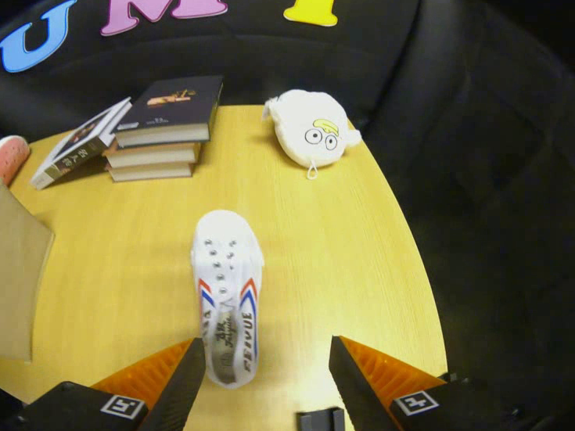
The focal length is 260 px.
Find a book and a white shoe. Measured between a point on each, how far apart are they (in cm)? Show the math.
Book: at (170, 118), depth ~ 34.3 cm
White shoe: at (225, 255), depth ~ 30.5 cm
Gap across the image ~ 26.9 cm
Depth gap = 34.3 - 30.5 = 3.8 cm
Distance = sqrt(gap across the image**2 + depth gap**2) = sqrt(26.9**2 + 3.8**2) = 27.2 cm
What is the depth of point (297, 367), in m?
0.281
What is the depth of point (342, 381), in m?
0.114
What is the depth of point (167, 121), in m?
0.337
